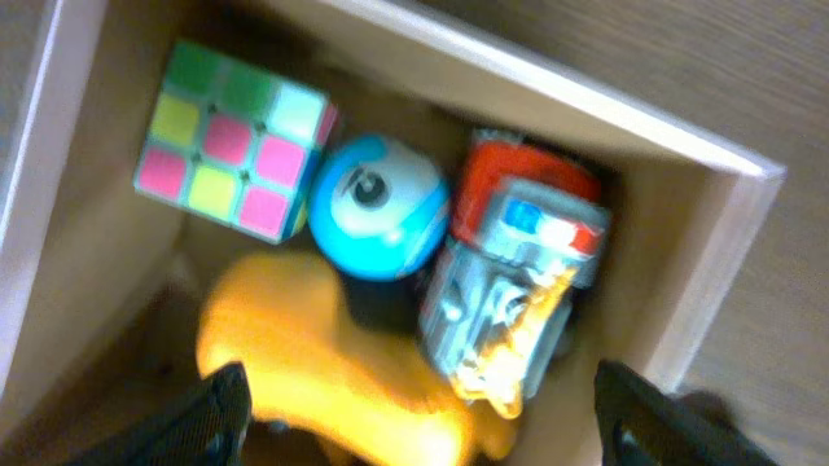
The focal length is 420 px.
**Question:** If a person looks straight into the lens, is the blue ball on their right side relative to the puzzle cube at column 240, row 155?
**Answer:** no

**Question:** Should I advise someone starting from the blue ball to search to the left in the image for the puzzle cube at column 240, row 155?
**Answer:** yes

